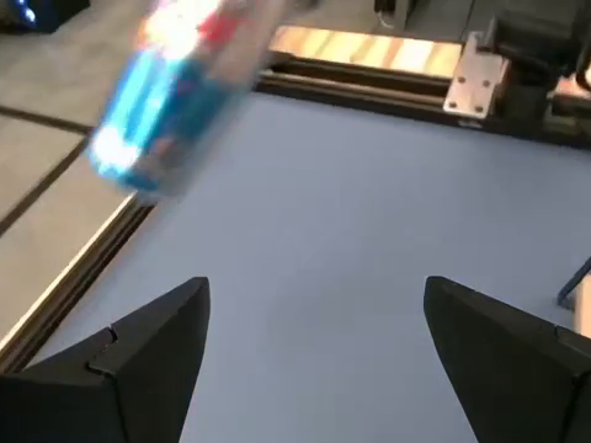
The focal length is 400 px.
Let me know the depth of point (467, 100). Answer in cm. Don't use digits. fifty-two centimetres
Is the gap between the camera and point (95, 116) smaller than 400 centimetres? yes
Estimate the camera's range to point (208, 401). Answer in cm. Don't use digits. thirty-four centimetres
What's the distance to point (43, 286) from the camera position? Answer in cm. Don't use digits. one hundred thirty-seven centimetres
How much distance lies between point (566, 324) and point (70, 83), point to point? Answer in cm. Don't use digits. two hundred fifty-six centimetres
Distance of point (208, 401) relative to point (43, 286)? Answer in cm. Don't use digits. one hundred thirty-two centimetres
Ranking point (336, 172) and point (70, 83) by distance from the camera, which comes out farther? point (70, 83)
What's the 3D distance point (336, 172) to point (95, 116)? Answer in cm. Don't use digits. one hundred eighty-nine centimetres
